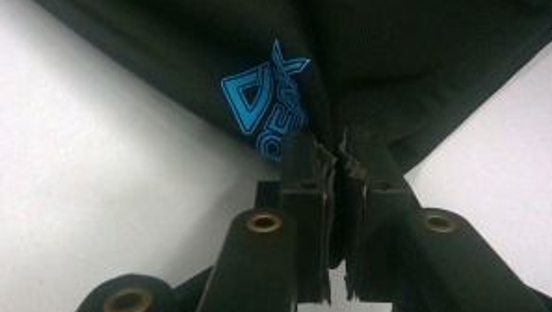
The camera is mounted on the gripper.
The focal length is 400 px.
**How far does the spot at pixel (34,181) lie from the point of view of this shot, in mm?**
133

**Is the spot at pixel (380,290) further away from the camera than the spot at pixel (10,129)?**
No.

**How far away does the spot at pixel (274,19) sit from the point where this was shot, in mm?**
125

**How far does the spot at pixel (426,153) lie from the point of view of this shot, in mm?**
143

**What is the Euclidean distance between the spot at pixel (34,181) and the spot at pixel (10,129), in mm?**
22

**Guess how far the spot at pixel (170,2) is from the lens. Measure in mm.**
134

**Based on this photo, what's the distance between the spot at pixel (426,153) and the spot at pixel (170,2), in mm?**
102

